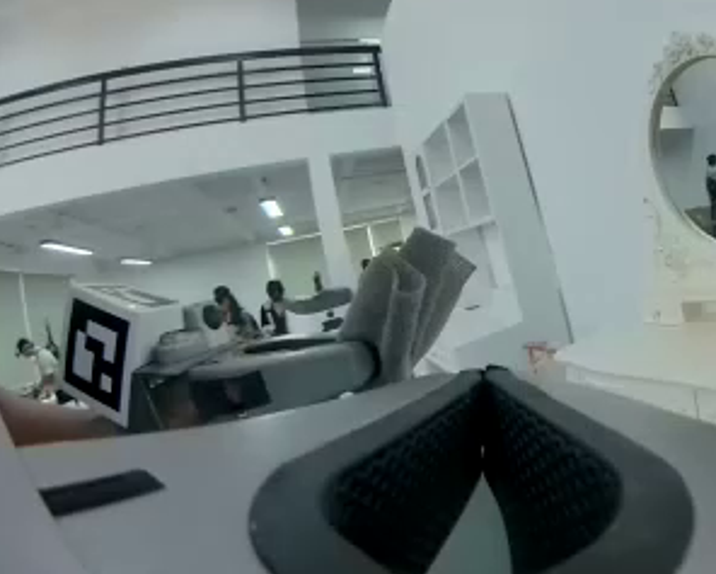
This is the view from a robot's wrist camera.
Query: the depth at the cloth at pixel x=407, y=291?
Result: 20.8 cm.
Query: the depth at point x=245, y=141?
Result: 335.2 cm.
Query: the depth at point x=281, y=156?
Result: 338.0 cm.
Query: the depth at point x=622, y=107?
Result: 87.4 cm.
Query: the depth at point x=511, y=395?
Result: 9.9 cm.
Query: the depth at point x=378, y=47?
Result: 351.4 cm.
